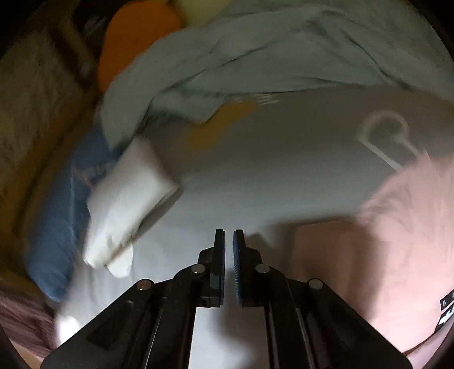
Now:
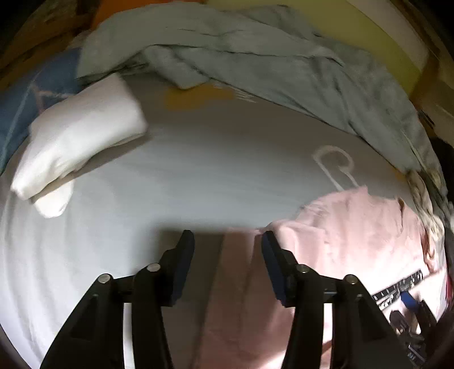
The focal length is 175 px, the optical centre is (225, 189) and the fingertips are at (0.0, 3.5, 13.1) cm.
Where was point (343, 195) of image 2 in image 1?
[400, 179]
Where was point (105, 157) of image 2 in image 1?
[151, 219]
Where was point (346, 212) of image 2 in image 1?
[408, 199]
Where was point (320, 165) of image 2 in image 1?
[369, 146]
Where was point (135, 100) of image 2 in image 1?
[156, 161]
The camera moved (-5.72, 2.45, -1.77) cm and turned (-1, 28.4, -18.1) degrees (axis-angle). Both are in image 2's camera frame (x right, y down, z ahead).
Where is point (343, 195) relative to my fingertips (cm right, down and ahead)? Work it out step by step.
Same point in image 1: (400, 179)
Lens distortion: too large to triangulate
Depth ≈ 20.6 cm
Right of the camera ≈ 16.6 cm
Down from the camera ≈ 0.8 cm
From the fingertips = (right, down, depth) - fingertips = (16.6, 0.8, 20.6) - (0.0, 3.5, 13.1) = (16.6, -2.7, 7.5) cm
Would closing now pinch that exact spot? no
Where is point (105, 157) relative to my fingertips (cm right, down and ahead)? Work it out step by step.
Same point in image 1: (151, 219)
Lens distortion: too large to triangulate
Depth ≈ 15.5 cm
Right of the camera ≈ -13.1 cm
Down from the camera ≈ -3.5 cm
From the fingertips = (right, down, depth) - fingertips = (-13.1, -3.5, 15.5) - (0.0, 3.5, 13.1) = (-13.1, -7.0, 2.4) cm
Would closing now pinch that exact spot? no
